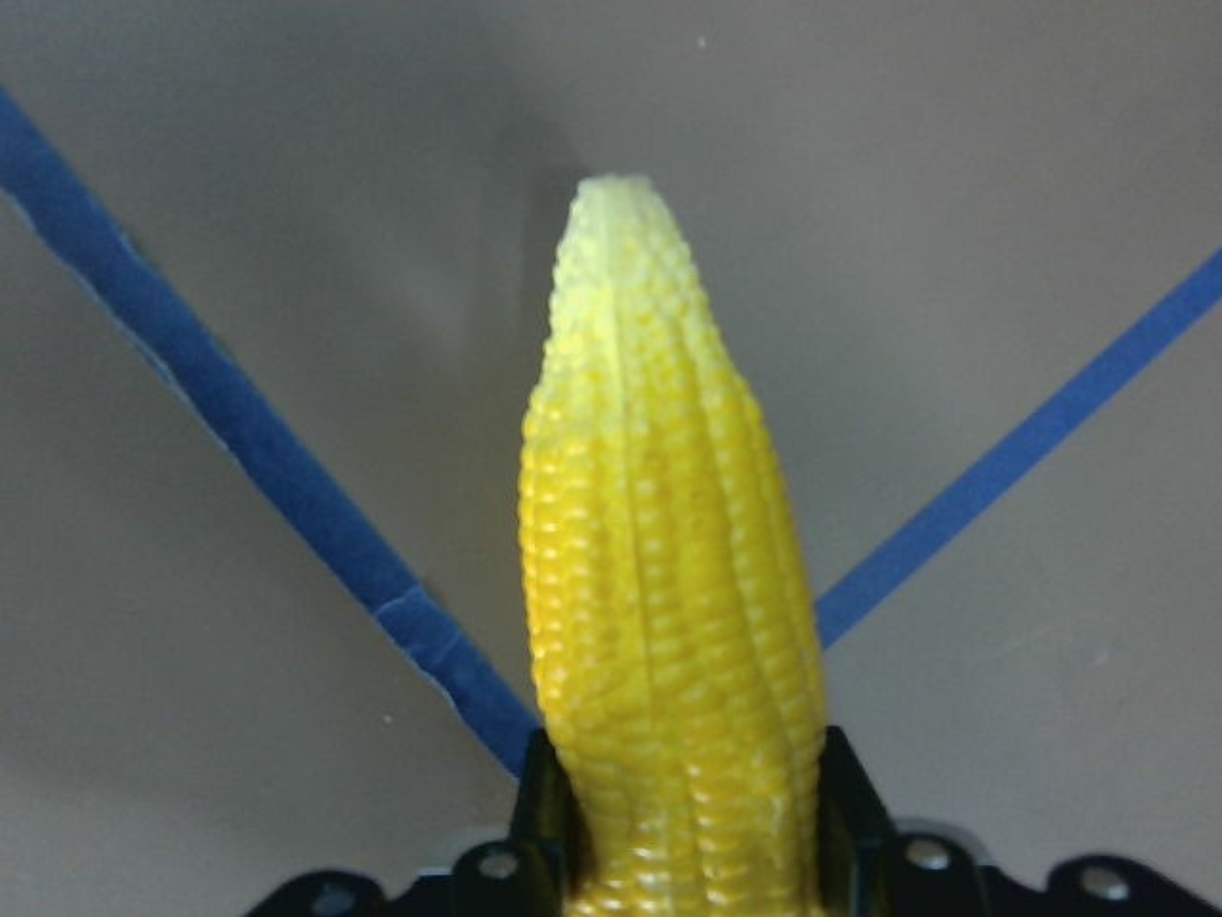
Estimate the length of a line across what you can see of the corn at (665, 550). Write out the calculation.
Physical size ≈ 4.2 cm
Edges: (521, 563), (797, 539)
Apparent size = √((797 − 521)² + (563 − 539)²) = 277 px
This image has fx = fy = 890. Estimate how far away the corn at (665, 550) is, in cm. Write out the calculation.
Depth = focal length × physical size ÷ apparent size = 890 × 4.2 ÷ 277 = 13.5 cm
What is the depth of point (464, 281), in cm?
15.0
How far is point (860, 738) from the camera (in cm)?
18.4
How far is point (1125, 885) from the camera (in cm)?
10.1
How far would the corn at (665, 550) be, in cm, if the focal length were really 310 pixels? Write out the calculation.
Depth = focal length × physical size ÷ apparent size = 310 × 4.2 ÷ 277 = 4.7 cm
